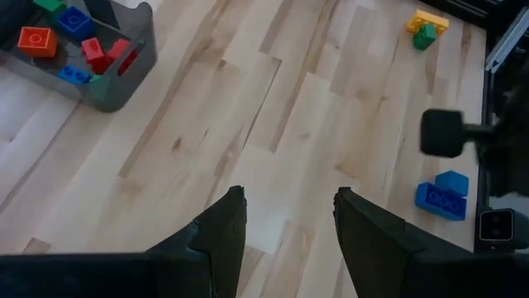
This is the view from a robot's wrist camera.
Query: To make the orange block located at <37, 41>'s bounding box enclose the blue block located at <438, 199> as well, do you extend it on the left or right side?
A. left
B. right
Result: B
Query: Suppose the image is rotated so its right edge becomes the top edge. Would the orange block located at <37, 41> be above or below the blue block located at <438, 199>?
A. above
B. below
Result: B
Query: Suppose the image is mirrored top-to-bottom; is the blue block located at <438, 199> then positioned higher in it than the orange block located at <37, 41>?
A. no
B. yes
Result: B
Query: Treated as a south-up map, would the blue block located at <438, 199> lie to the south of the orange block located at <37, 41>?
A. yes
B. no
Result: B
